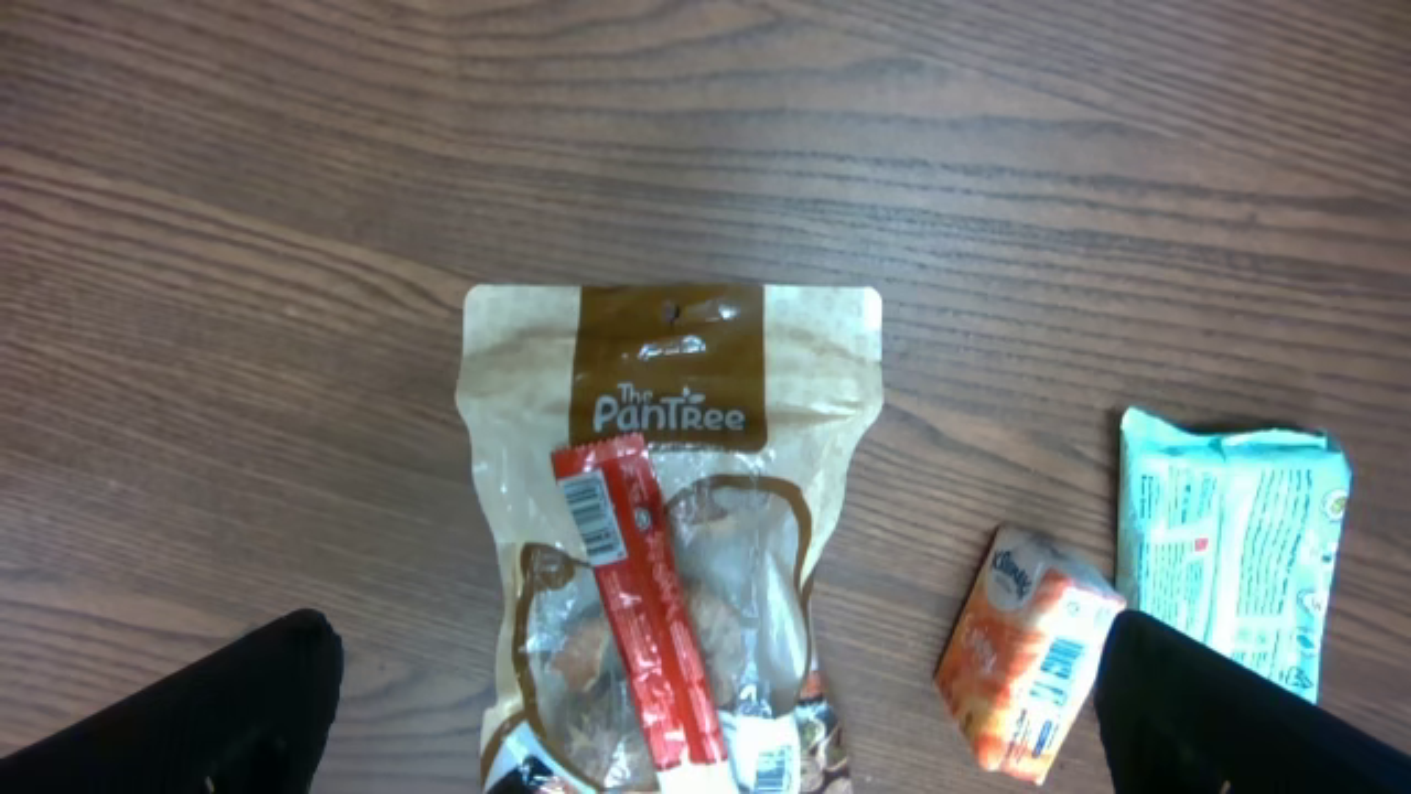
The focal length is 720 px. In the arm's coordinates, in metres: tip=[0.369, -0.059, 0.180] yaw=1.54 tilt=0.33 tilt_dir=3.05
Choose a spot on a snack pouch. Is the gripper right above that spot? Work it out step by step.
Snack pouch: pixel (660, 362)
Where the gripper would land: (696, 435)
Error right in the image ~ -0.014 m
Error up in the image ~ 0.025 m
Image right, in the arm's axes = (cos(yaw), sin(yaw)) = (cos(1.54), sin(1.54)) = (0.031, 1.000)
Image up, in the arm's axes = (-sin(yaw), cos(yaw)) = (-1.000, 0.031)
Move = error right * image right + error up * image up = -0.014 * (0.031, 1.000) + 0.025 * (-1.000, 0.031) = (-0.025, -0.013) m
New position = tip + move = (0.369, -0.059) + (-0.025, -0.013) = (0.344, -0.072) m
Length of the move = sqrt((-0.025)**2 + (-0.013)**2) = 0.028 m
Lined up (within 0.02 m)? 0.028 >= 0.02, so no
